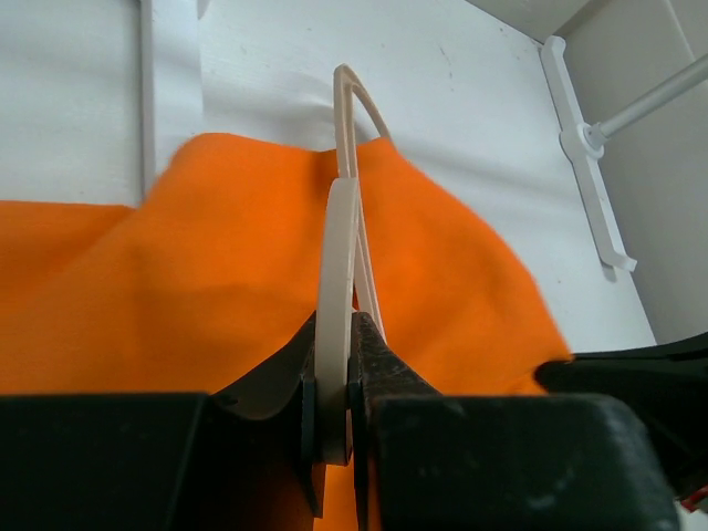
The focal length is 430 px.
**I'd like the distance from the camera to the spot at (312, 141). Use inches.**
Approximately 12.8 inches.

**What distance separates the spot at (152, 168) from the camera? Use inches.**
It's 9.1 inches away.

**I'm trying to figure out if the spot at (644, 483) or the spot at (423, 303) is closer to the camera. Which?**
The spot at (644, 483), I think.

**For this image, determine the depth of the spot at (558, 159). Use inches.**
21.8 inches from the camera.

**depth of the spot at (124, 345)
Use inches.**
Somewhere near 7.4 inches.

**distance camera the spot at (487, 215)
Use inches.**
The spot at (487, 215) sits about 16.6 inches away.

